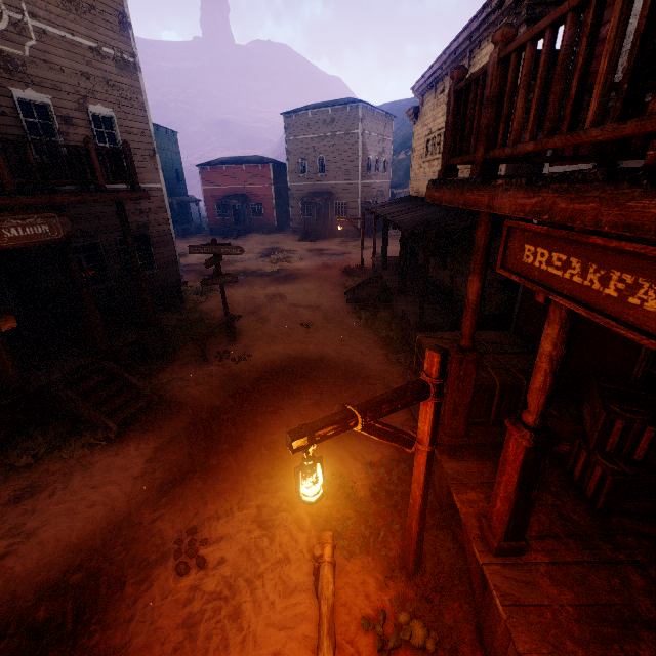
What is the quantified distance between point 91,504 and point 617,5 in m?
8.13

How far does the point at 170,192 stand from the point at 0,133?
3212 cm

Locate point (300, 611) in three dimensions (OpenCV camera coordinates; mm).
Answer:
(-338, 3527, 4082)

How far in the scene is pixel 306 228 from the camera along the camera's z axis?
32312mm

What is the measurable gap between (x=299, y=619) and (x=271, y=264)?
20146 millimetres

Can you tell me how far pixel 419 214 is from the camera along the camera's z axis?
10352mm

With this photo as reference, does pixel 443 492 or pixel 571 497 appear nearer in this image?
pixel 571 497

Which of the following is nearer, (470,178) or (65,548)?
(470,178)

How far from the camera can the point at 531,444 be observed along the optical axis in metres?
3.01

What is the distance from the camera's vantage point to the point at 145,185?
40.7 ft

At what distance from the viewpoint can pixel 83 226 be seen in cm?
1049

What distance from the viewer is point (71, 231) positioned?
718 cm

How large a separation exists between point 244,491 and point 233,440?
1373 millimetres

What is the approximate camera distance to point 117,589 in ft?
14.3

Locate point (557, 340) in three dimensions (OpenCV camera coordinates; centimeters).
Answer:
(189, 11, 271)

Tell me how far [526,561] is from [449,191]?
13.5ft

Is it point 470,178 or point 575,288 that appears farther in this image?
point 470,178

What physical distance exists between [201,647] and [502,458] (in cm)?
404

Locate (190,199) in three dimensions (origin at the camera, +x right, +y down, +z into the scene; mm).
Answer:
(-15946, -14879, 37938)

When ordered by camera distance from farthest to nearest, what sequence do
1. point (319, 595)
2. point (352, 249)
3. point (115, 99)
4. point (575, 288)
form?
1. point (352, 249)
2. point (115, 99)
3. point (319, 595)
4. point (575, 288)

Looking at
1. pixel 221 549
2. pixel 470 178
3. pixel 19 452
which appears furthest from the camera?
pixel 19 452

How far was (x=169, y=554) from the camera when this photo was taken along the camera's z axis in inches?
188

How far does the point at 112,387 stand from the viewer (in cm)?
797
